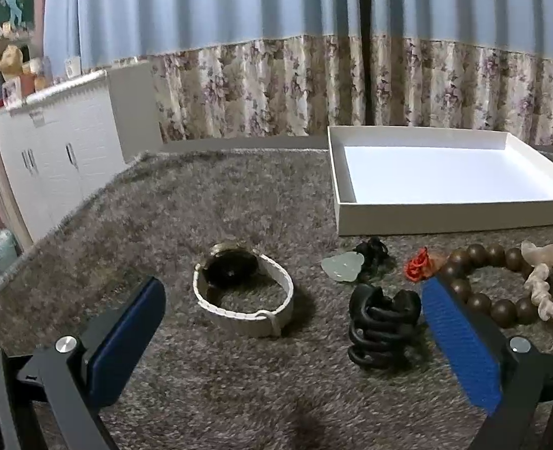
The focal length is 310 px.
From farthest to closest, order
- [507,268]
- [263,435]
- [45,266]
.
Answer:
[45,266]
[507,268]
[263,435]

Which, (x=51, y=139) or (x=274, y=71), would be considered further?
(x=274, y=71)

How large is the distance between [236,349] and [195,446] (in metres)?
0.072

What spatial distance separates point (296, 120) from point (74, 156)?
1098 mm

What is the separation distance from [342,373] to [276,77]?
152.8cm

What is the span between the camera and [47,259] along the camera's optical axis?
275 mm

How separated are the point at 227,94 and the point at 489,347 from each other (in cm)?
168.7

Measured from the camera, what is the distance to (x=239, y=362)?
0.601 ft

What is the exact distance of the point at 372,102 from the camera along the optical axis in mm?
1422

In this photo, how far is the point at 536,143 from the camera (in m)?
1.317

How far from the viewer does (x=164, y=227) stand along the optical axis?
321 mm

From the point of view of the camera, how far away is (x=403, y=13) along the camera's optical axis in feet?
3.842

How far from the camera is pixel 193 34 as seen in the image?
138.8 centimetres

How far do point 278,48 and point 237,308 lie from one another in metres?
1.482

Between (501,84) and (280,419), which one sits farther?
(501,84)

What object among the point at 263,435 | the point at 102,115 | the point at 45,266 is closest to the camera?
the point at 263,435

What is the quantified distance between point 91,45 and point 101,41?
0.067 m

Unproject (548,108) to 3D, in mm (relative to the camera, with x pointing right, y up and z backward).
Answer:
(1548, 612, -1181)

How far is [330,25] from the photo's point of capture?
125.0cm

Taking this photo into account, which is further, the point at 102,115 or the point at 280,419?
the point at 102,115

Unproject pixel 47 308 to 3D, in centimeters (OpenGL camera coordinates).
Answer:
(-20.3, -8.0, -21.6)

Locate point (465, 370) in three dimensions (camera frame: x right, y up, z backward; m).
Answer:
(0.053, -0.043, -0.071)

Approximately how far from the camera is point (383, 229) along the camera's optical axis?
0.919 ft
